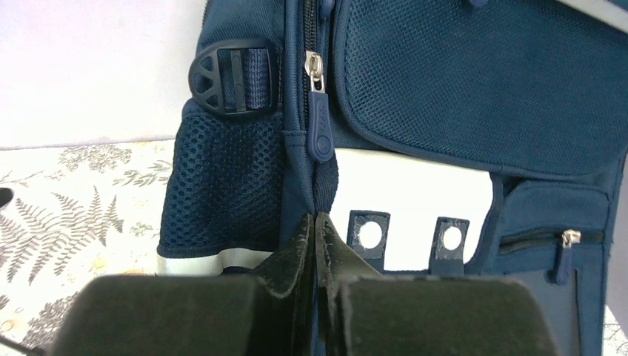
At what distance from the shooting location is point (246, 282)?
0.034 meters

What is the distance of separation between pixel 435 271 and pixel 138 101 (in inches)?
13.32

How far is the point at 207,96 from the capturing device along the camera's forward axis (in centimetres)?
12.6

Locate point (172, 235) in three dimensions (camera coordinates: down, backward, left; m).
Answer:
(0.022, -0.130, 0.059)

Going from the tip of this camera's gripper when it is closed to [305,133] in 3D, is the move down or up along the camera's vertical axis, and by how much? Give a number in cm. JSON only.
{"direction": "up", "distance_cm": 3.8}

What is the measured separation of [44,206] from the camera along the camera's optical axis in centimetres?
33.9

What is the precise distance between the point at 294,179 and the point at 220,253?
4.6 cm

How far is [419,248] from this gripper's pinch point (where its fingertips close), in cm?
6.2

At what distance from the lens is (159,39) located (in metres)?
0.288

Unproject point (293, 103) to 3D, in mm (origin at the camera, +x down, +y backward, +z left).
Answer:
(-32, -130, 10)

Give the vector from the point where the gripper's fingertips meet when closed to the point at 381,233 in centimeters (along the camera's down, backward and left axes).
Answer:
(0.8, -1.2, -3.3)

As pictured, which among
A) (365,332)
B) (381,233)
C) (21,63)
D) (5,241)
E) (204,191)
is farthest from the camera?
(5,241)

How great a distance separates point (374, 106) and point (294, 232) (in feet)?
0.212

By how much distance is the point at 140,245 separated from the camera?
0.330m

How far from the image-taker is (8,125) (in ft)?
1.121

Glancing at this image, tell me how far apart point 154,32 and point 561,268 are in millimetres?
369

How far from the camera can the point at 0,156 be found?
363 millimetres

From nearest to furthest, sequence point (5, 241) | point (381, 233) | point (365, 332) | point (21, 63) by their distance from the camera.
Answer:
1. point (365, 332)
2. point (381, 233)
3. point (21, 63)
4. point (5, 241)

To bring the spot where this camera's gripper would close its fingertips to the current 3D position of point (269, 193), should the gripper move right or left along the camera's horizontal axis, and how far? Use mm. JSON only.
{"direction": "left", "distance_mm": 20}

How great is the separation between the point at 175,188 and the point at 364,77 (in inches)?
3.55

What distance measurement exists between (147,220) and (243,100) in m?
0.274

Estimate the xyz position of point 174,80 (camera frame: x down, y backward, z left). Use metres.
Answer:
(-0.105, -0.331, 0.148)

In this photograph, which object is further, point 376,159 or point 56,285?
point 56,285

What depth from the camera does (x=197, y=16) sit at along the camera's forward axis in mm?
275

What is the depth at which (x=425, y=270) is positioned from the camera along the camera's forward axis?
0.176 metres

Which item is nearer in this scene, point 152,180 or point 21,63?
point 21,63
